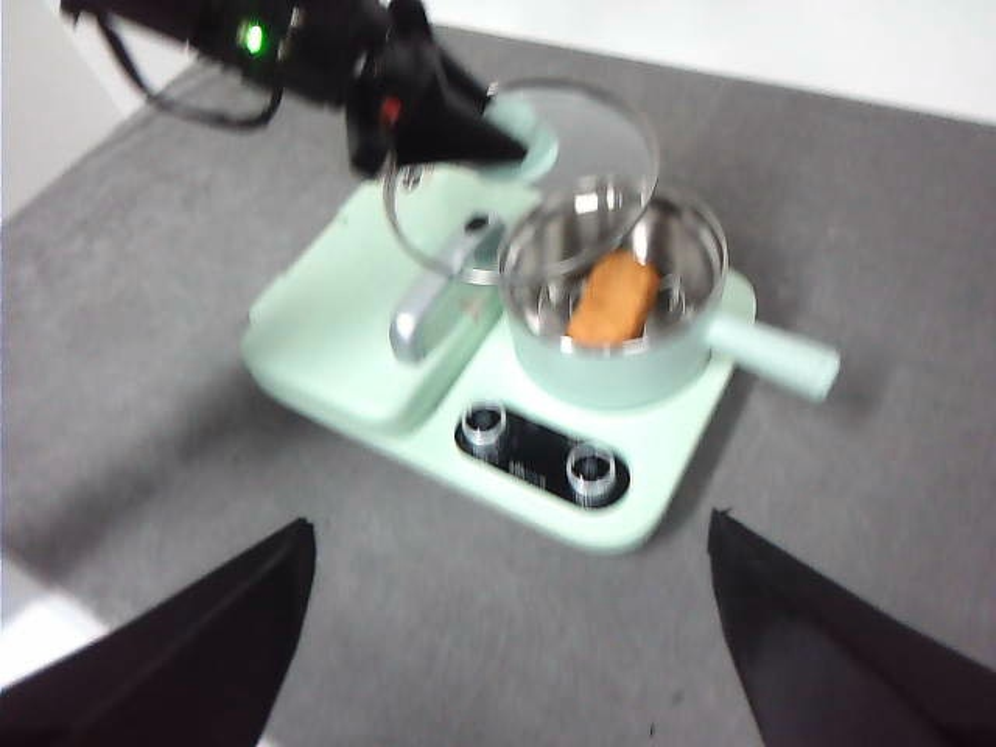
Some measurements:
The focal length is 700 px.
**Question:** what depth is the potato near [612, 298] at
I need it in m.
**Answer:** Depth: 0.464m.

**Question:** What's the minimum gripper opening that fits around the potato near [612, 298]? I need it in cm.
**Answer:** About 4.6cm across.

